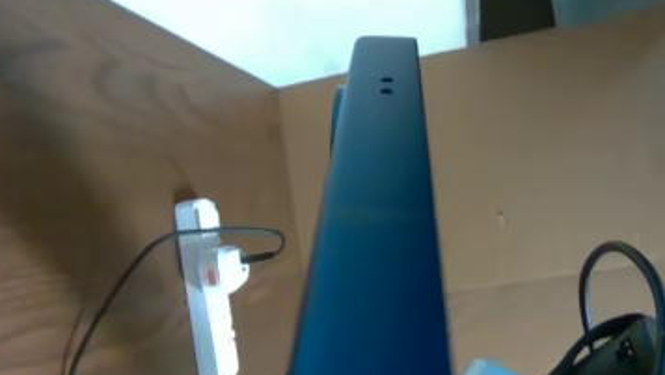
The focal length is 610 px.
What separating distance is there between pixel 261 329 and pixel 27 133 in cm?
48.3

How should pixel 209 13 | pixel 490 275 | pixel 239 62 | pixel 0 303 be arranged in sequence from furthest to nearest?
1. pixel 490 275
2. pixel 239 62
3. pixel 209 13
4. pixel 0 303

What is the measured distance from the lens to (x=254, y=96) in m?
1.003

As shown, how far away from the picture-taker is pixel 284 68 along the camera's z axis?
3.299ft

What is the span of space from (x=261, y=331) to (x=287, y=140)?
0.377m

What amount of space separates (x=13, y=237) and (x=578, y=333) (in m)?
0.839

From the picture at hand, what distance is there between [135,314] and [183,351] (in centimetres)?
9.5

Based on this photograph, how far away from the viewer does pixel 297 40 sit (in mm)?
868

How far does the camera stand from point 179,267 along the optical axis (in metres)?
0.680

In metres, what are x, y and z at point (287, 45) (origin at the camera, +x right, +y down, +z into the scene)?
(-0.065, -0.209, 0.893)

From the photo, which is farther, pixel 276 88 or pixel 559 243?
pixel 276 88

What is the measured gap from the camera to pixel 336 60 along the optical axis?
39.94 inches

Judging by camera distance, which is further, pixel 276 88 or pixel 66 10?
pixel 276 88

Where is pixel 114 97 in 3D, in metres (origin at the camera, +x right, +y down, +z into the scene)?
(-0.213, -0.088, 0.607)

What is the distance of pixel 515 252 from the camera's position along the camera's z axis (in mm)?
997

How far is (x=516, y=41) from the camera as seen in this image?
39.10 inches

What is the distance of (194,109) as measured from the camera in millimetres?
783

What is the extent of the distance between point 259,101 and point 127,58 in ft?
1.305

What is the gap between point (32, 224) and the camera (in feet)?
1.553

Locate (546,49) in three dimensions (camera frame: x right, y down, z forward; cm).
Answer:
(35.8, -23.0, 97.9)

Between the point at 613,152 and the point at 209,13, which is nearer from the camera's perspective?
the point at 209,13

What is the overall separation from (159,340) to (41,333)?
16.3cm

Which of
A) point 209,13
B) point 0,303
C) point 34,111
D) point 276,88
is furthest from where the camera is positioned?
point 276,88
